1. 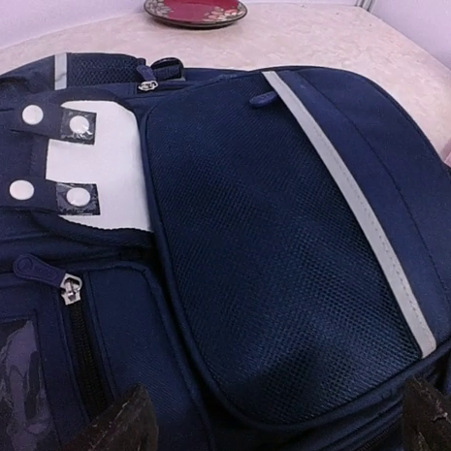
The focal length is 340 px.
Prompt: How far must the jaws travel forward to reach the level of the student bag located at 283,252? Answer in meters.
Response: Roughly 0.076 metres

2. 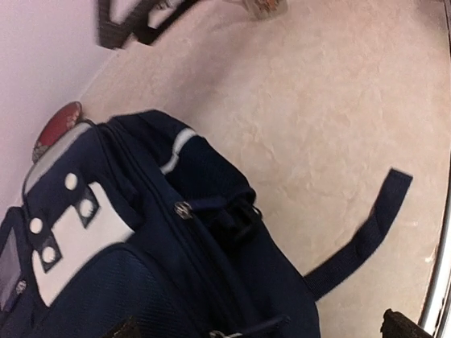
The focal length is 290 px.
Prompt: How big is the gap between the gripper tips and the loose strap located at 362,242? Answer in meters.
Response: Roughly 0.163 metres

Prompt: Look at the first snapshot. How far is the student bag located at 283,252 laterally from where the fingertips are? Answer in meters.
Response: 0.003 metres to the right

